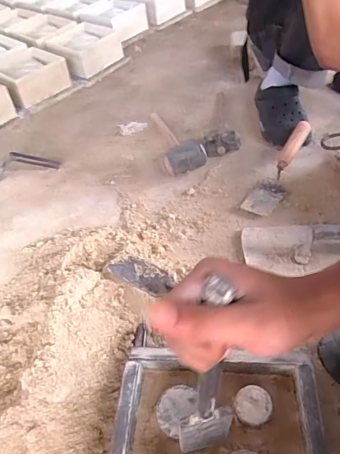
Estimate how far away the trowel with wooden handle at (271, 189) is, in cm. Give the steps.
Endpoints: (310, 124), (247, 212)
True size ≈ 25.3 cm
Size in the image = √((310 - 247)² + (212 - 124)²) = 108 px
Focal length ≈ 380 px
Distance from the camera = focal length × true size / size in the image = 380 × 25.3 / 108 = 89.0 cm
